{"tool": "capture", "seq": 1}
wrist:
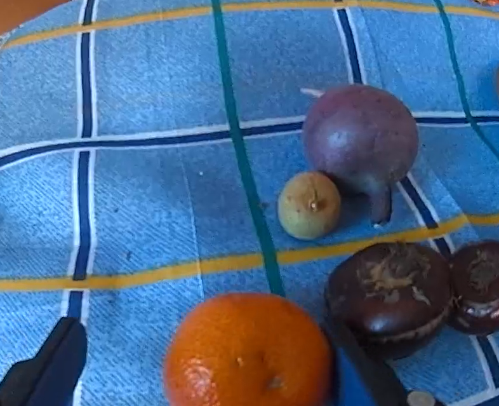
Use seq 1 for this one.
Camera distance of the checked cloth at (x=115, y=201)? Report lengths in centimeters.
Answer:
around 16.7 cm
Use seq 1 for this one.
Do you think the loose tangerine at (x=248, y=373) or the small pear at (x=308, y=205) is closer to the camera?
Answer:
the loose tangerine
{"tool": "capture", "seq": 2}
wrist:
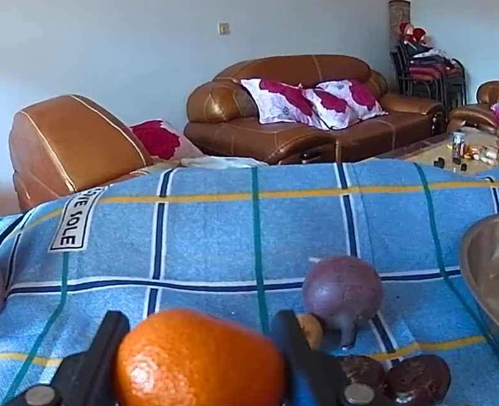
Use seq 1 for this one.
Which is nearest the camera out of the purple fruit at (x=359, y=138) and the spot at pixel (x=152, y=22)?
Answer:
the purple fruit at (x=359, y=138)
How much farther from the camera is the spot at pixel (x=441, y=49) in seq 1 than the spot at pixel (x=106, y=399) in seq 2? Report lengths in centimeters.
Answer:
14.7 cm
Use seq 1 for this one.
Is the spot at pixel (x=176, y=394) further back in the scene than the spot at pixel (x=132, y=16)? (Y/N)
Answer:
N
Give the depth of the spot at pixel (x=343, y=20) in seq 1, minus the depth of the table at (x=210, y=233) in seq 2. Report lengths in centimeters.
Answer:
-9.0 cm
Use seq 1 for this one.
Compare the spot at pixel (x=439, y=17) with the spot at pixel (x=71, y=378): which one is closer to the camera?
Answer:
the spot at pixel (x=71, y=378)
